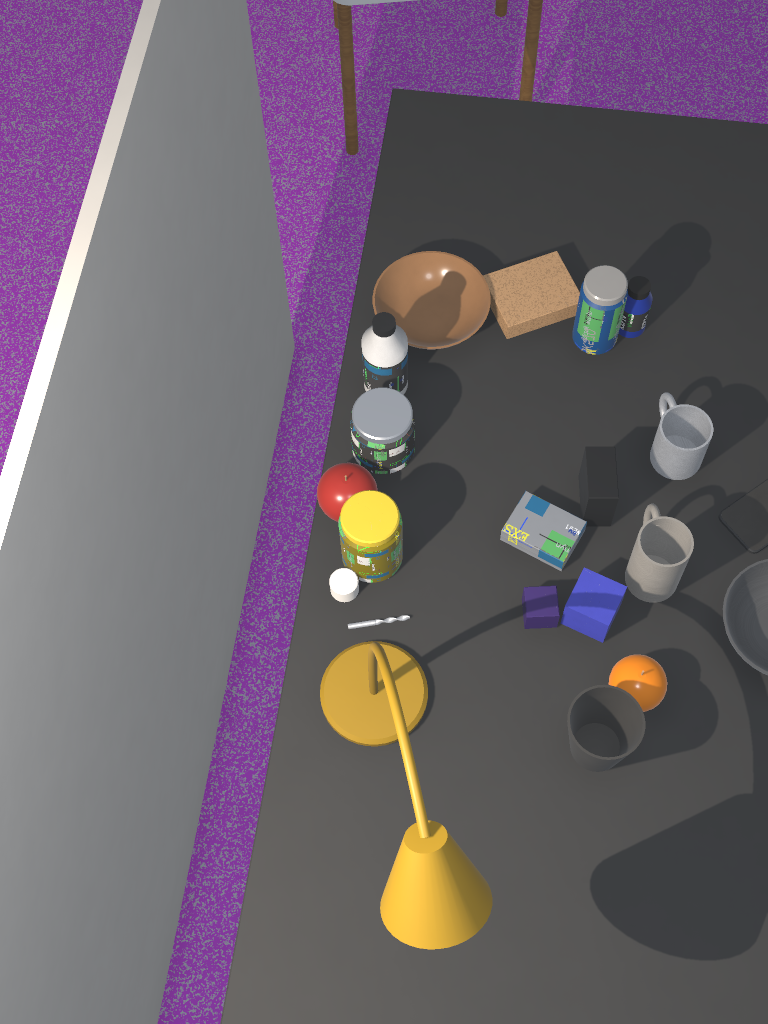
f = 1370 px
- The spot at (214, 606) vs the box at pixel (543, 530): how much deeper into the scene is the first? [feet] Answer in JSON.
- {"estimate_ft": 1.9}
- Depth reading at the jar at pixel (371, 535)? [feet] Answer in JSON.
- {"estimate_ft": 5.4}
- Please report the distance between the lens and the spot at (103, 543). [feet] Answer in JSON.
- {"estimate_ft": 5.2}
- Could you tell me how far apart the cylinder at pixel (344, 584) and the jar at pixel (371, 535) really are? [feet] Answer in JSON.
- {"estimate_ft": 0.3}
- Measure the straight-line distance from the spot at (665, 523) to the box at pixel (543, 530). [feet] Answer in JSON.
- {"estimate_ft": 0.5}
